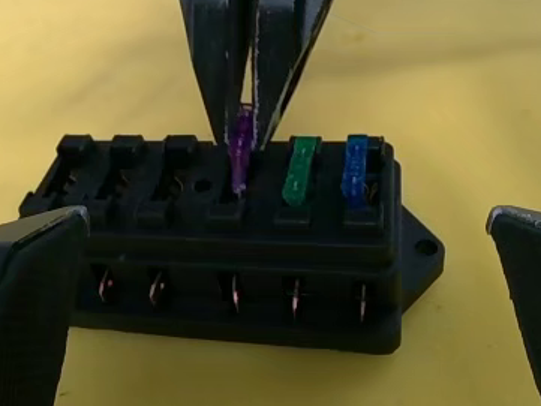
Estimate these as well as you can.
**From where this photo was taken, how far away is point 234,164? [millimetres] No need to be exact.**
138

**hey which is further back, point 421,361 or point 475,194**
point 475,194

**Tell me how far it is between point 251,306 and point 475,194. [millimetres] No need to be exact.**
73

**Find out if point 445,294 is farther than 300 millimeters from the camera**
No.

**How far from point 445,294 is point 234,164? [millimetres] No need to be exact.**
61

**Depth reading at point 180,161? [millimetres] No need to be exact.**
145

